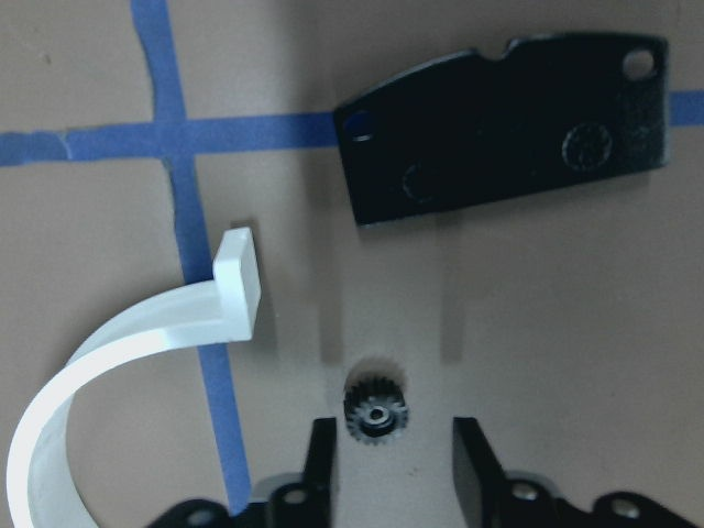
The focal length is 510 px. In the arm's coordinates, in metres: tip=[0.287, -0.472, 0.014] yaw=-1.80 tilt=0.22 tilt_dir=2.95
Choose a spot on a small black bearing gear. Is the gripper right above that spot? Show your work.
Small black bearing gear: at (375, 404)
Where the gripper would land: (390, 414)
Offset right in the image ≈ -0.005 m
Offset up in the image ≈ 0.004 m
Image right, in the arm's axes = (cos(yaw), sin(yaw)) = (cos(-1.80), sin(-1.80)) = (-0.227, -0.974)
Image up, in the arm's axes = (-sin(yaw), cos(yaw)) = (0.974, -0.227)
Move = offset right × image right + offset up × image up = -0.005 × (-0.227, -0.974) + 0.004 × (0.974, -0.227) = (0.005, 0.004) m
Goal = tip + move = (0.287, -0.472) + (0.005, 0.004) = (0.292, -0.468) m
Length of the move = √(0.005² + 0.004²) = 0.006 m
Lined up (within 0.02 m)? 0.006 < 0.02, so yes
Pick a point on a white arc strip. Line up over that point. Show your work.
White arc strip: at (209, 312)
Where the gripper would land: (390, 414)
Offset right in the image ≈ -0.054 m
Offset up in the image ≈ 0.046 m
Image right, in the arm's axes = (cos(yaw), sin(yaw)) = (cos(-1.80), sin(-1.80)) = (-0.227, -0.974)
Image up, in the arm's axes = (-sin(yaw), cos(yaw)) = (0.974, -0.227)
Move = offset right × image right + offset up × image up = -0.054 × (-0.227, -0.974) + 0.046 × (0.974, -0.227) = (0.057, 0.042) m
Goal = tip + move = (0.287, -0.472) + (0.057, 0.042) = (0.344, -0.430) m
Length of the move = √(0.057² + 0.042²) = 0.071 m
Lined up already (within 0.02 m)? 0.071 ≥ 0.02, so no
